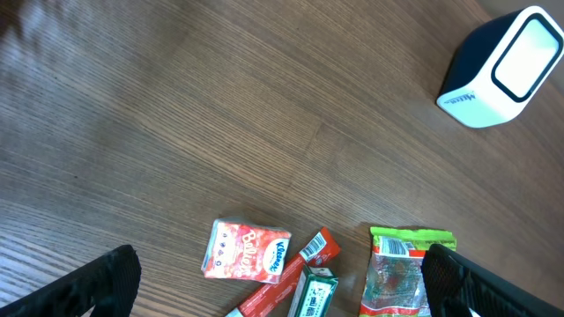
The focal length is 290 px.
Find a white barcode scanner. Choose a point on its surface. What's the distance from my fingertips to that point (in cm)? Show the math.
Where the fingertips would meet: pixel (279, 260), depth ≈ 9.5 cm
White barcode scanner: pixel (508, 55), depth ≈ 32.3 cm
Ahead = object depth − fingertip depth = 32.3 − 9.5 = 22.8 cm
Right of the fingertips ≈ 25.8 cm
Down from the fingertips ≈ -15.2 cm
Distance = √(ahead² + right² + down²) = √(22.8² + 25.8² + (-15.2)²) = 37.6 cm
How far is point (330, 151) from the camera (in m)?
0.327
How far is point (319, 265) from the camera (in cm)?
31.9
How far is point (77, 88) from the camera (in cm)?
24.0
